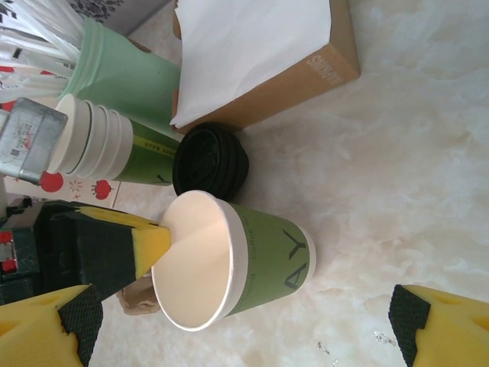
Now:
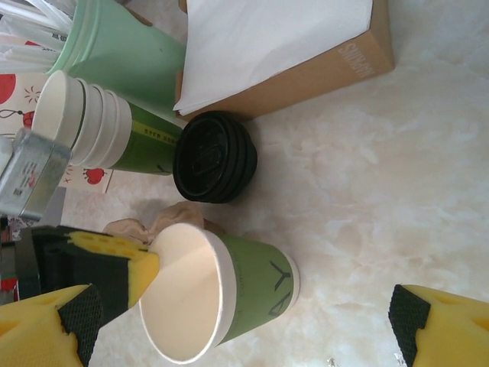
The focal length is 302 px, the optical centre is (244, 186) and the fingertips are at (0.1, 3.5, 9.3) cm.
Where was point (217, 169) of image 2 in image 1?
[212, 174]
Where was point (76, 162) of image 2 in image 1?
[84, 174]
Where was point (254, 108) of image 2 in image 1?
[242, 118]
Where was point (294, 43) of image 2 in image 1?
[272, 59]
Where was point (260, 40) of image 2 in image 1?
[244, 58]
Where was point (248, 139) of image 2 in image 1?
[238, 145]
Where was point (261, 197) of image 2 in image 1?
[253, 198]
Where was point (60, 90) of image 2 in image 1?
[70, 110]
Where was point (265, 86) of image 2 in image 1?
[249, 97]
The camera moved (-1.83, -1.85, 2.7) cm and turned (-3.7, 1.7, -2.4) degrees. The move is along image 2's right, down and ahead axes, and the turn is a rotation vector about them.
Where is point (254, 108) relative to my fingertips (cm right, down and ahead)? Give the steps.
Same point in image 1: (242, 118)
Lens distortion: small
With the camera's turn undone = (242, 118) rotated by (3.7, -1.7, 2.4) degrees = (236, 97)
Shift in x = 236 - 254 = -18 px
Pixels from centre = 236 - 244 = -8 px
Depth = (focal length * move right - pixels from centre * move ahead) / shift = (302 * (-1.83) - (-8) * 2.7) / (-18) = (-552.66 - (-21.6)) / (-18) = -531.06 / (-18) = 29.5 cm
Right of the camera = (x - centre x) * depth / focal length = (254 - 244) * 29.5 / 302 = 1.0 cm
Down from the camera = (y - centre y) * depth / focal length = (108 - 186) * 29.5 / 302 = -7.6 cm
Offset = (right, down, depth) - fingertips = (1.0, -7.6, 29.5) - (0.1, 3.5, 9.3) = (0.9, -11.1, 20.2) cm
Between the fingers? no
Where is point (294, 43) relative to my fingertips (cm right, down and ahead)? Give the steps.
Same point in image 1: (272, 59)
Lens distortion: small
With the camera's turn undone = (272, 59) rotated by (3.7, -1.7, 2.4) degrees = (270, 37)
Shift in x = 270 - 294 = -24 px
Pixels from centre = 270 - 244 = 26 px
Depth = (focal length * move right - pixels from centre * move ahead) / shift = (302 * (-1.83) - 26 * 2.7) / (-24) = (-552.66 - 70.2) / (-24) = -622.86 / (-24) = 26.0 cm
Right of the camera = (x - centre x) * depth / focal length = (294 - 244) * 26.0 / 302 = 4.3 cm
Down from the camera = (y - centre y) * depth / focal length = (43 - 186) * 26.0 / 302 = -12.3 cm
Offset = (right, down, depth) - fingertips = (4.3, -12.3, 26.0) - (0.1, 3.5, 9.3) = (4.2, -15.8, 16.7) cm
Between the fingers? no
